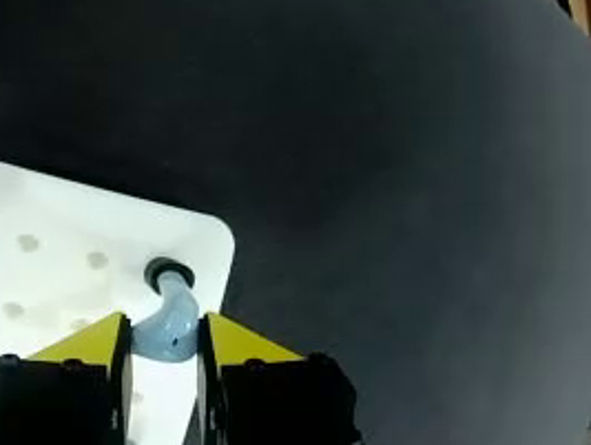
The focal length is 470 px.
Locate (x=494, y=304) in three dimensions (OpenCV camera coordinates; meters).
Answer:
(0.103, 0.044, 0.224)

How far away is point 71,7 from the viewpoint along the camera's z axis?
12.2 cm

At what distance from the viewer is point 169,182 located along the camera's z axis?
14.1 cm

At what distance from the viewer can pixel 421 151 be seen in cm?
19.3

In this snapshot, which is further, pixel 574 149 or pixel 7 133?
pixel 574 149

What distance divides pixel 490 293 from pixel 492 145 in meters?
0.072

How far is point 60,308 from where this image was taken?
12.1 centimetres

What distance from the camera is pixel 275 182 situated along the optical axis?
0.521 feet

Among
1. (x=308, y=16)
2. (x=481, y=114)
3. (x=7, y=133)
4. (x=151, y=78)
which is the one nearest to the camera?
(x=7, y=133)

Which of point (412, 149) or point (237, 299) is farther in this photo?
point (412, 149)

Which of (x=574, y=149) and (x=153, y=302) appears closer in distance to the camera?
(x=153, y=302)

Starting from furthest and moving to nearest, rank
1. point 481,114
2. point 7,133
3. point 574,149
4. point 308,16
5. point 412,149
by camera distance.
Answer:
point 574,149 → point 481,114 → point 412,149 → point 308,16 → point 7,133

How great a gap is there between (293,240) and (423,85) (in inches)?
3.58

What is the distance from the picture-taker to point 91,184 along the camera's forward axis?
0.129 metres

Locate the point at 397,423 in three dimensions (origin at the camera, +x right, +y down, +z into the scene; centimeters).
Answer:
(4.9, 9.1, 19.5)

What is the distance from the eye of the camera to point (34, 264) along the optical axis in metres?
0.116

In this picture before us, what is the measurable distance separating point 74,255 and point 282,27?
10.6 centimetres

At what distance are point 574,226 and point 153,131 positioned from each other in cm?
26.4

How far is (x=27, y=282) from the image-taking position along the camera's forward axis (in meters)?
0.116

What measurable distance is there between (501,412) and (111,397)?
0.769 ft

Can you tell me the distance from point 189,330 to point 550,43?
0.278m

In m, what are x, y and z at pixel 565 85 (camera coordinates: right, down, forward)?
(0.183, -0.079, 0.263)

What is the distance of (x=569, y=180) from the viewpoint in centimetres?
26.3
